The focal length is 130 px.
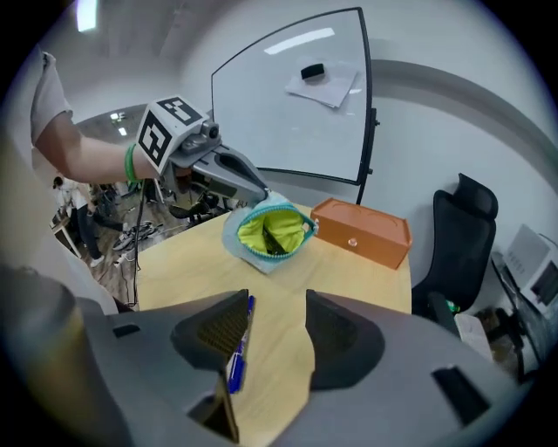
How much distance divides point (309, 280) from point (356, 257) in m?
0.133

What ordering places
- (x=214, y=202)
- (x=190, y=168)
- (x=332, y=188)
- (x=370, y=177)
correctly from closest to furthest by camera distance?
(x=190, y=168), (x=370, y=177), (x=332, y=188), (x=214, y=202)

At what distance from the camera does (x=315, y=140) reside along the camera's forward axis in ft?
1.757

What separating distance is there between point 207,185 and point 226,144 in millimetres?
1025

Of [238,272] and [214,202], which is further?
[214,202]

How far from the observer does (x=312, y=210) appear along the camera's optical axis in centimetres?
33.0

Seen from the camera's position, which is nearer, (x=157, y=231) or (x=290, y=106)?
(x=290, y=106)

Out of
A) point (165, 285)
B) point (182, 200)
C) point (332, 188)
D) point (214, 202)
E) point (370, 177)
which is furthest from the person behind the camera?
point (214, 202)

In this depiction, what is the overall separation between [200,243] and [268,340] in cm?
30.3

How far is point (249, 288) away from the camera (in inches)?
8.65

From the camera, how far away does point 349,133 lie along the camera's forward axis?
434 mm

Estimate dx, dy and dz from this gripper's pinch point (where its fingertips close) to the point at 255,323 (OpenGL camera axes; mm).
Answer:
(-27, -88, -59)

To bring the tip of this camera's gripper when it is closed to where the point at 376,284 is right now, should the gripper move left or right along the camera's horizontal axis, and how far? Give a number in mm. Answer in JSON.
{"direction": "right", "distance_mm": 194}

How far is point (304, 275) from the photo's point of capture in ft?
0.795

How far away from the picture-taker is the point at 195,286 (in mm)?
216

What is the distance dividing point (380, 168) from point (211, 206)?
1.640 metres

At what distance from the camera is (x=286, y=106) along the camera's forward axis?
523mm

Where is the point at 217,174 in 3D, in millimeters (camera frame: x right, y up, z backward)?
(-75, 64, -146)

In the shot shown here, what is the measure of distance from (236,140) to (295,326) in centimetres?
107.0

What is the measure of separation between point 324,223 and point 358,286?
165mm

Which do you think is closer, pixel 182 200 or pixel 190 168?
pixel 190 168

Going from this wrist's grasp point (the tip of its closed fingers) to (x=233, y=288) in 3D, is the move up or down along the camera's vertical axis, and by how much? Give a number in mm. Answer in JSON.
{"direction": "down", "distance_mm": 59}

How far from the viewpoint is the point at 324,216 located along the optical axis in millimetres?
314

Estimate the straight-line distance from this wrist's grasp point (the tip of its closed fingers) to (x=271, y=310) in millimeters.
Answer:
109

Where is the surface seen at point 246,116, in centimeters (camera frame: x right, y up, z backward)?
(-21.1, 70.5, -68.5)

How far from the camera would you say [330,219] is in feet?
0.994

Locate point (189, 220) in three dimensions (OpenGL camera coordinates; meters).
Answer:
(-1.305, 0.091, -1.701)
